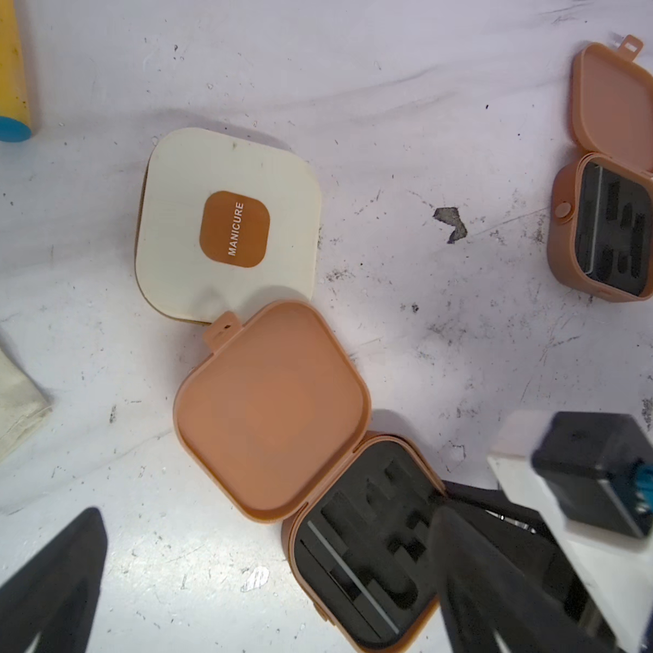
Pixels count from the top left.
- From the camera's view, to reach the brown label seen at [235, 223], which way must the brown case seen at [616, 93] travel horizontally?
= left
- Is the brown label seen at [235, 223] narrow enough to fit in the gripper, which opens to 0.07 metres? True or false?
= true
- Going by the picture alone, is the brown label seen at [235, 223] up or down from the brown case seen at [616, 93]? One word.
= down
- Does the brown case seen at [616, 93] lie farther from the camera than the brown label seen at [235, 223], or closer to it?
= farther
